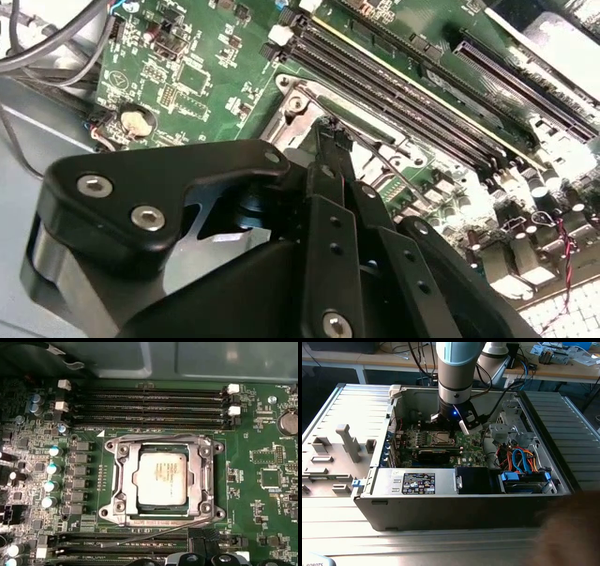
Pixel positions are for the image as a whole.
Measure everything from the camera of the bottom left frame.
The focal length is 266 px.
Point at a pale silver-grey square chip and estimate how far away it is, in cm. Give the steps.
Pixel: (162, 477)
Edges: (160, 452), (160, 506)
Size in the image = 506 - 452 = 54 px
Actual size ≈ 4.3 cm
Distance = focal length × actual size / size in the image = 266 × 4.3 / 54 = 21.2 cm
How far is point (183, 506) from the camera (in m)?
0.214
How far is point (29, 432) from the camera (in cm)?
23.1
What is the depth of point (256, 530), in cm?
21.7
